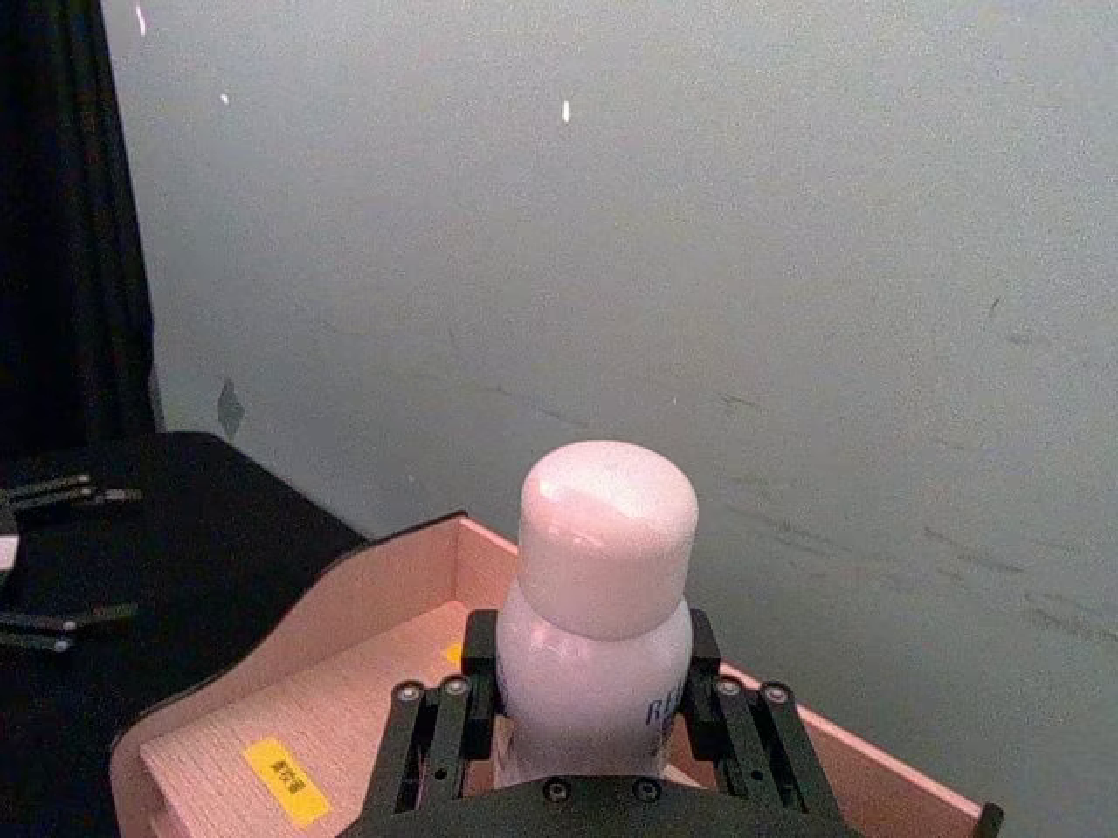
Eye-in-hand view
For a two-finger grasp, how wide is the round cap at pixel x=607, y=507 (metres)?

0.031 metres

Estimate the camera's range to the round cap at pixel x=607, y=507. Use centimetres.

12.1 centimetres

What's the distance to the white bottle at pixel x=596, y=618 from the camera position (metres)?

0.124 metres

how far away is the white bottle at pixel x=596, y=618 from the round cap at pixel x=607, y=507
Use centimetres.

2.1 centimetres

